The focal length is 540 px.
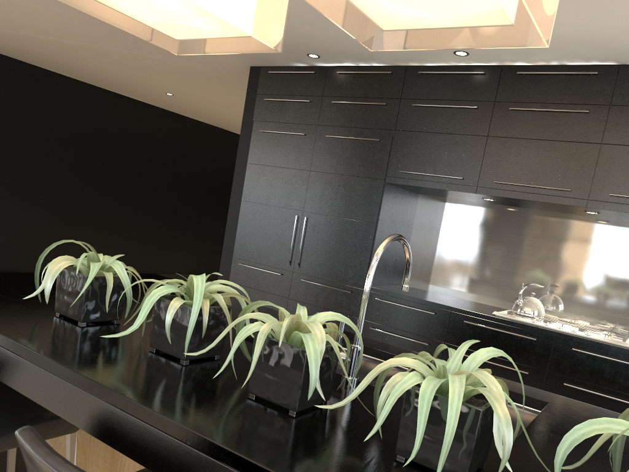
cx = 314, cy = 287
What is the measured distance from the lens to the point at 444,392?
104 cm

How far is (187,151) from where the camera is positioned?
8.98 metres

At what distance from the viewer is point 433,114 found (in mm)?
3972

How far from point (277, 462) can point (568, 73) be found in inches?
136

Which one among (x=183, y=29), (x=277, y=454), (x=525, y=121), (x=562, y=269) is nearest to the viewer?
(x=277, y=454)

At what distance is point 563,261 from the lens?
13.6ft

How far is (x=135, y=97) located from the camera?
783cm

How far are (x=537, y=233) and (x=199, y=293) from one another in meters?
3.56

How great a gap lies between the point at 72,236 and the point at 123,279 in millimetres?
6684

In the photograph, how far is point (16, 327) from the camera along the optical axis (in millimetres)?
1452

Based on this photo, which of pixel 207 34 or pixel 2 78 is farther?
pixel 2 78

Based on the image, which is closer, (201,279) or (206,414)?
(206,414)

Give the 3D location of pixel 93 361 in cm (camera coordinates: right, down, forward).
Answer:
(-53, 17, 130)

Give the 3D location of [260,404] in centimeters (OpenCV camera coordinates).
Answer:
(-12, 26, 120)

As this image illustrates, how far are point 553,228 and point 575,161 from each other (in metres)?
0.82

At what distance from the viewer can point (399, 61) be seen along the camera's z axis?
404 cm

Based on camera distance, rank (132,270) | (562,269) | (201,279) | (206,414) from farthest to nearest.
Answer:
1. (562,269)
2. (132,270)
3. (201,279)
4. (206,414)

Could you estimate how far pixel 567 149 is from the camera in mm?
3487

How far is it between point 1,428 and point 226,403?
2.78 feet

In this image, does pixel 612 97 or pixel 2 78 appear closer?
pixel 612 97

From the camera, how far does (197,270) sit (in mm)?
9762

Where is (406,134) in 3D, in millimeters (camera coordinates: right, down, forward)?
(697, -1154, 4089)

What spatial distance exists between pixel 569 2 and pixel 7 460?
3199 mm
